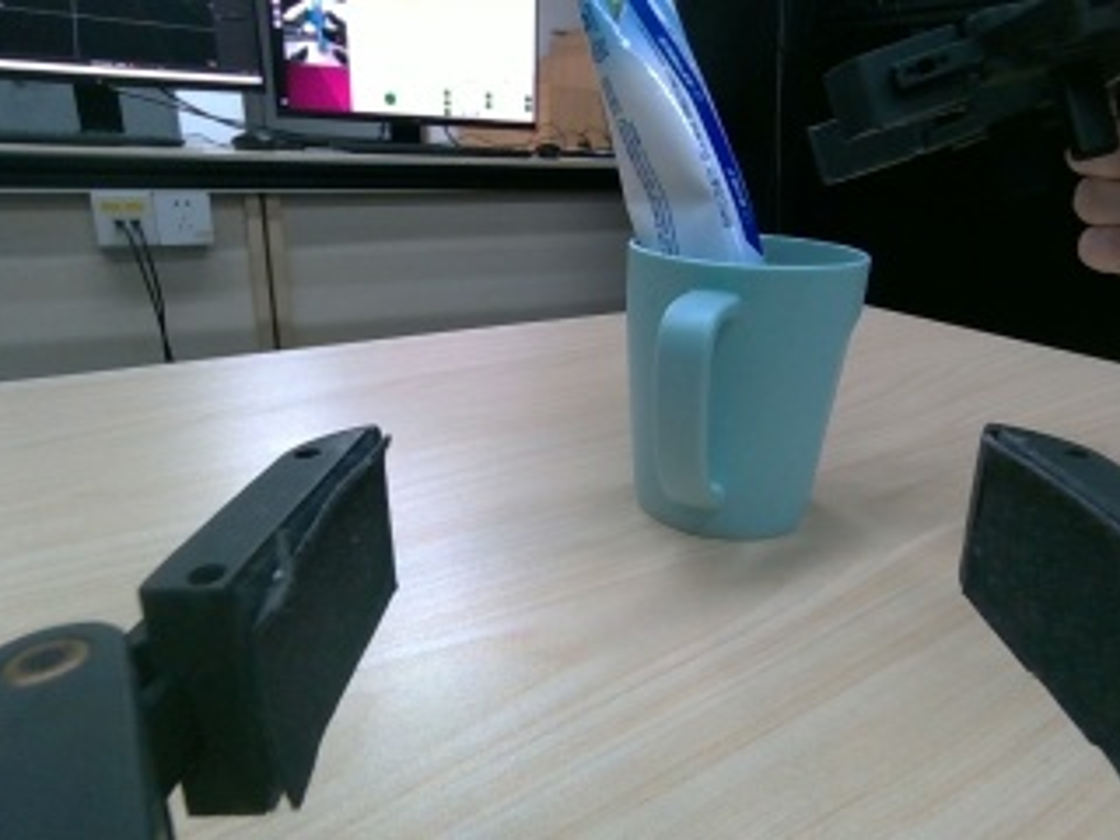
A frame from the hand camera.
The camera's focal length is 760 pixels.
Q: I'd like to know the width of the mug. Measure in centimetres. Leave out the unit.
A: 7.0
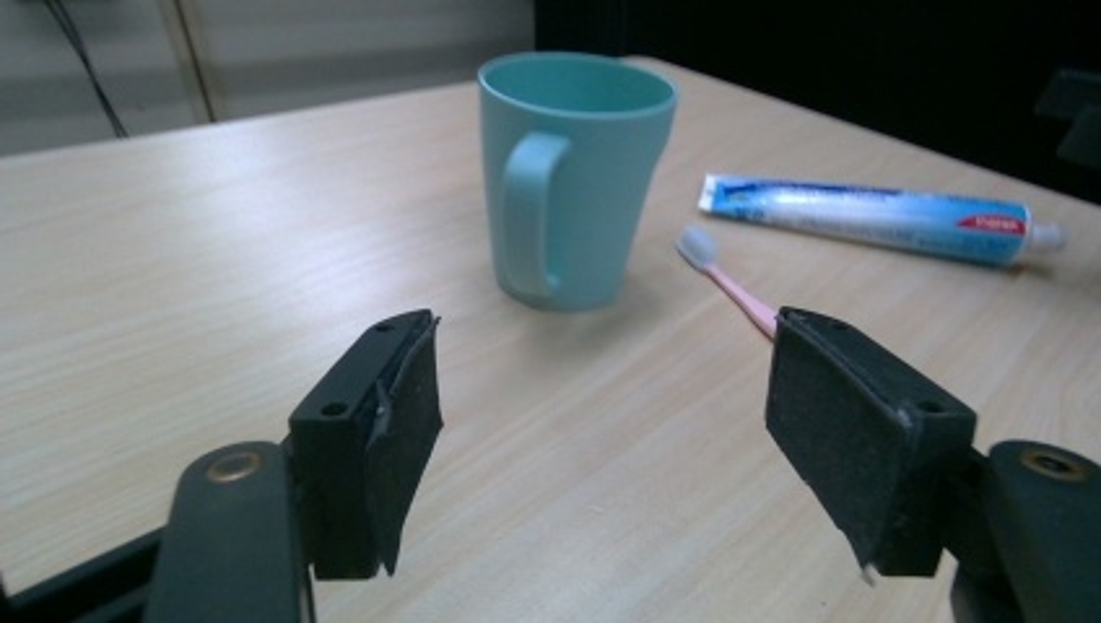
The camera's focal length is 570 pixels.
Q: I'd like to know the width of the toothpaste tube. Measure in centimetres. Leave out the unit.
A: 3.5
